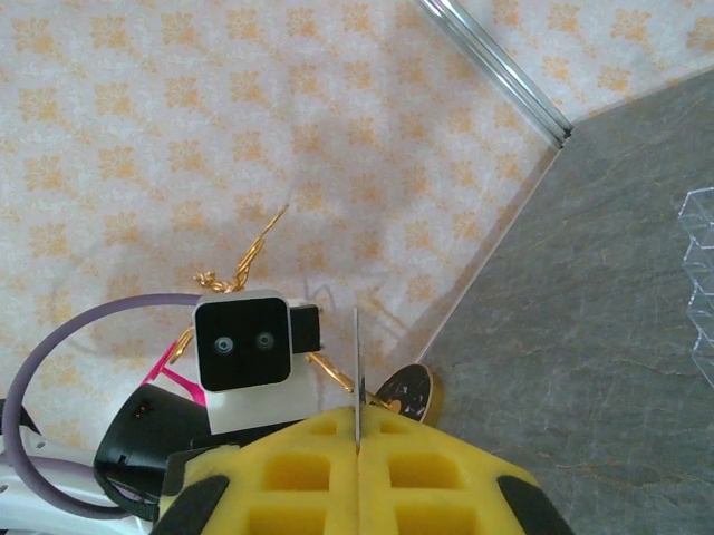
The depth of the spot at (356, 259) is 73 centimeters.
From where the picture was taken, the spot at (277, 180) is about 69 centimeters away.
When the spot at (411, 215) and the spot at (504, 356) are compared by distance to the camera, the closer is the spot at (504, 356).
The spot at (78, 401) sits 63 centimeters from the camera.
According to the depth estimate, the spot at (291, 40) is 69 centimeters from the camera.
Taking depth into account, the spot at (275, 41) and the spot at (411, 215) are 36 centimeters apart.
